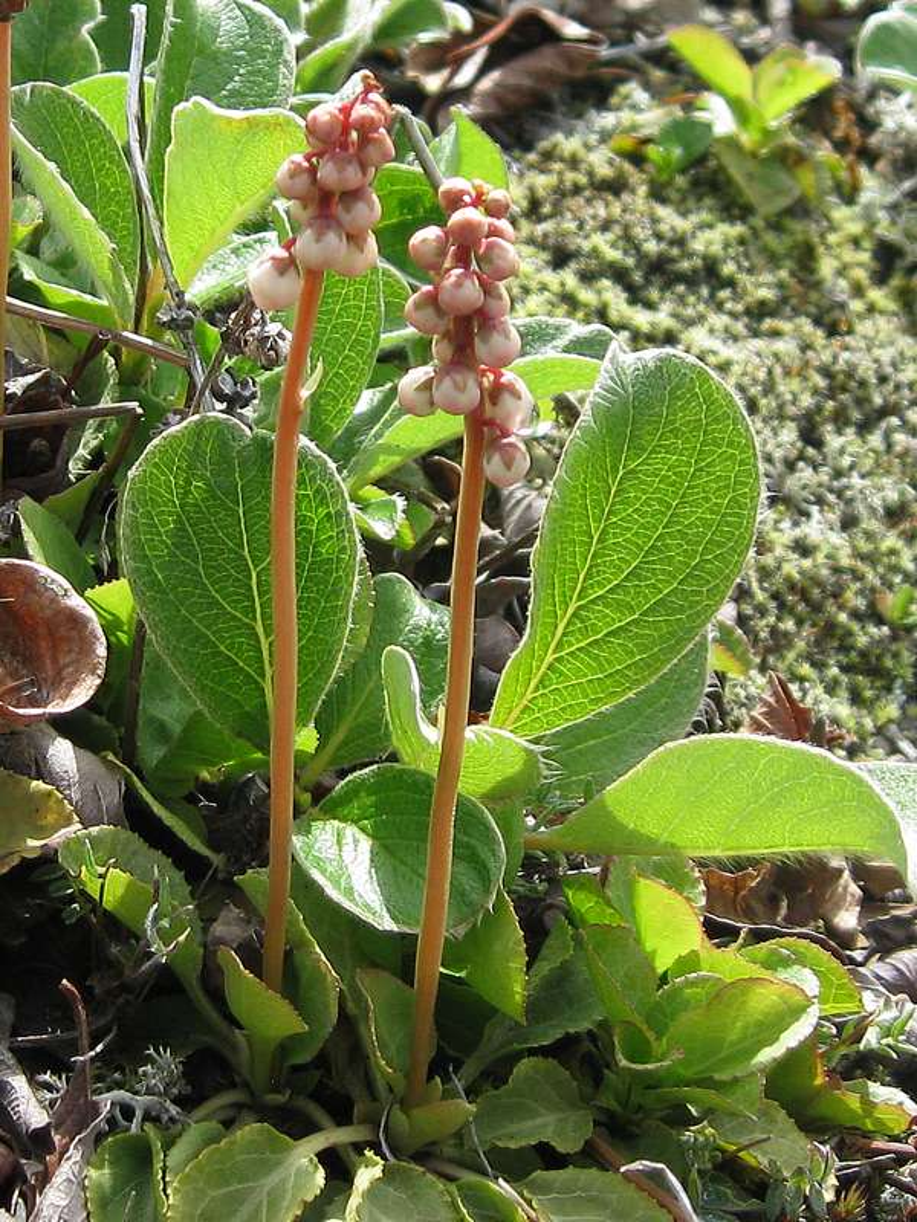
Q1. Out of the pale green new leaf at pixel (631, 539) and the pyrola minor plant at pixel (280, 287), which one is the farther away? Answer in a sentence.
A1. For the pale green new leaf at pixel (631, 539) versus the pyrola minor plant at pixel (280, 287), the deeper object is the pale green new leaf.

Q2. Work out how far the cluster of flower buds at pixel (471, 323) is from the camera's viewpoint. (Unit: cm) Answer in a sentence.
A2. The distance from the camera to the cluster of flower buds at pixel (471, 323) is 25.2 centimeters.

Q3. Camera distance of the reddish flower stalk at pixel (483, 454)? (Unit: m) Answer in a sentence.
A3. From the viewpoint of this photo, the reddish flower stalk at pixel (483, 454) is 0.259 meters away.

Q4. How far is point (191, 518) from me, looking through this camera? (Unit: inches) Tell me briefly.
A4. The distance from the camera to point (191, 518) is 12.3 inches.

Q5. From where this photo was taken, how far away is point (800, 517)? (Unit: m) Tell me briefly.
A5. Along the camera's viewing axis, point (800, 517) is 0.464 meters out.

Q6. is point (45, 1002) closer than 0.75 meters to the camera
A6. yes

